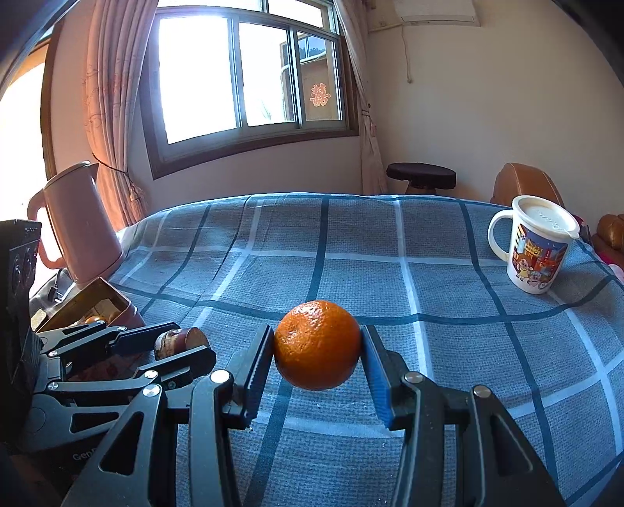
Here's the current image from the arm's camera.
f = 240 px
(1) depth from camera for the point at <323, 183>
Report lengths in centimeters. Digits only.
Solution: 187.1
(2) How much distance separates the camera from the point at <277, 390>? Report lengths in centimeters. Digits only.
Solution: 16.0
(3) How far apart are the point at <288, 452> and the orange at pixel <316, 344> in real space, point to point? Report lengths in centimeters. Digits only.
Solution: 8.7
